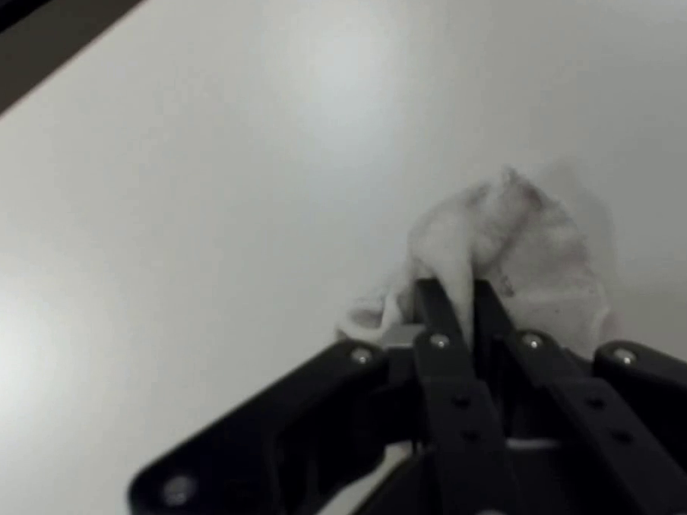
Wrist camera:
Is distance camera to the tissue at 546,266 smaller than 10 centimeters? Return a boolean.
false
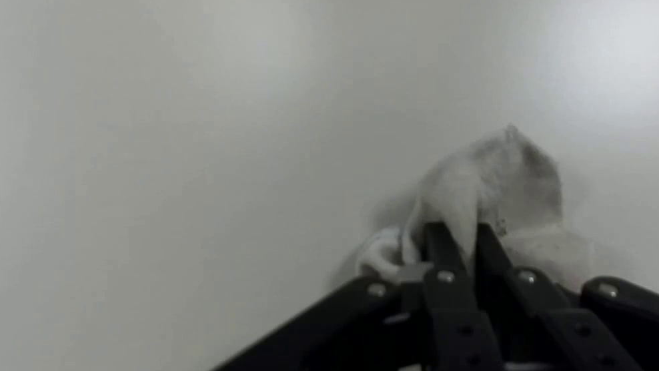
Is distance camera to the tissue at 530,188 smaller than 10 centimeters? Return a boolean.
false
